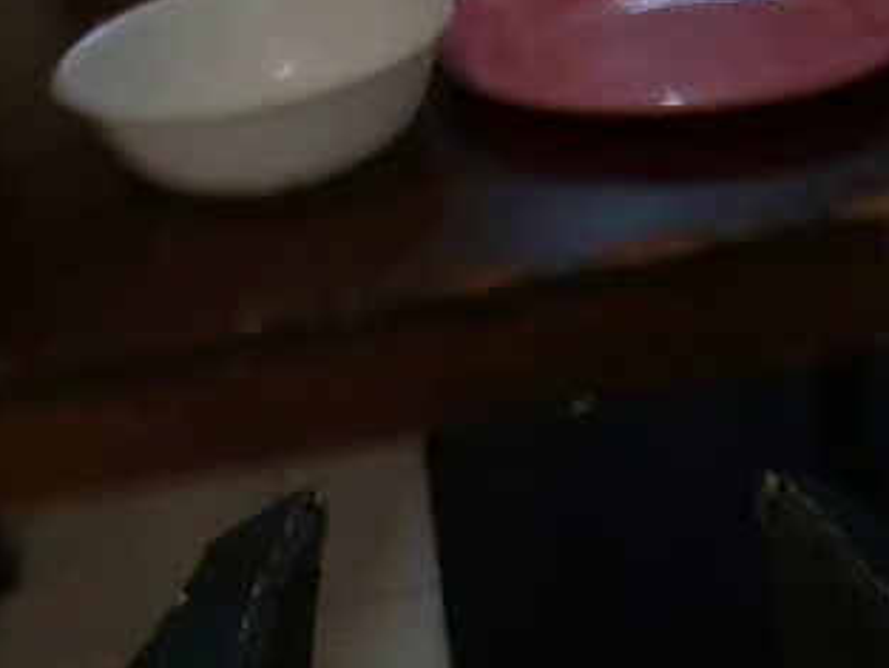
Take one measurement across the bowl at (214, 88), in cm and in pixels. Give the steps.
Real span: about 12.2 cm
Endpoints: (73, 112), (434, 52)
Apparent span = sqrt((434 - 73)^2 + (112 - 52)^2) = 366 px
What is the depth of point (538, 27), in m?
0.476
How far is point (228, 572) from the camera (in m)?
0.090
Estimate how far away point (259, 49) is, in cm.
46.5
